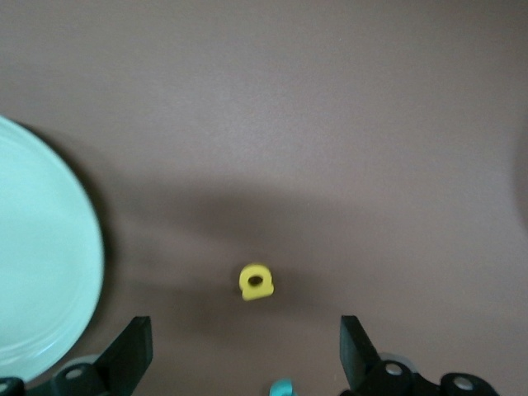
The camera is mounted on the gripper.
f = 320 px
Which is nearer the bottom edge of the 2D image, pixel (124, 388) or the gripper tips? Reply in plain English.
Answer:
Pixel (124, 388) is nearer the bottom of the 2D image than the gripper tips.
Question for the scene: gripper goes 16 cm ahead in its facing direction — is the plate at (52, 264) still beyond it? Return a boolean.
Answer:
False
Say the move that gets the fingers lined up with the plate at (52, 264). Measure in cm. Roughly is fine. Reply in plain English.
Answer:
Jog 15 cm to the left and 1 cm up.
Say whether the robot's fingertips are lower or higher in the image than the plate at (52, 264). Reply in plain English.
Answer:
In the image, the robot's fingertips appear lower than the plate at (52, 264).
